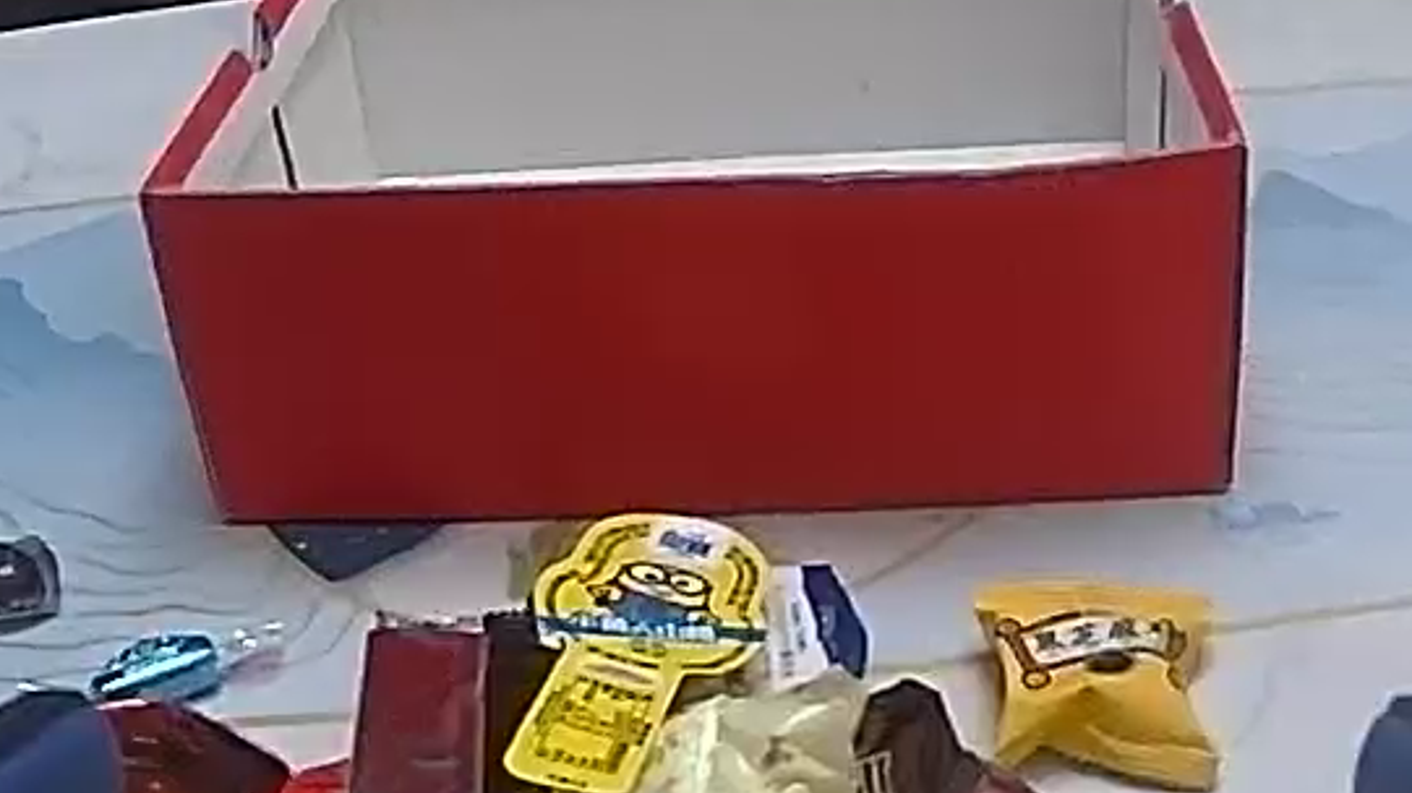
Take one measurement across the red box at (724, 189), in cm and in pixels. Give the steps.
Actual span ≈ 27.7 cm
Opposite edges: (145, 212), (1245, 170)
Span in pixels = √((1245 - 145)² + (212 - 170)²) = 1101 px
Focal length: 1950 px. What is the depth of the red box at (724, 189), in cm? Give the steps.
Depth = focal length × actual span / span in pixels = 1950 × 27.7 / 1101 = 49.1 cm
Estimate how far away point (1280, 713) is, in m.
0.446
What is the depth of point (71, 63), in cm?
83.6
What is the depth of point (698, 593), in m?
0.451
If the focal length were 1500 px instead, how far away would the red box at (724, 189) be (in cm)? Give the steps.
Depth = focal length × actual span / span in pixels = 1500 × 27.7 / 1101 = 37.7 cm
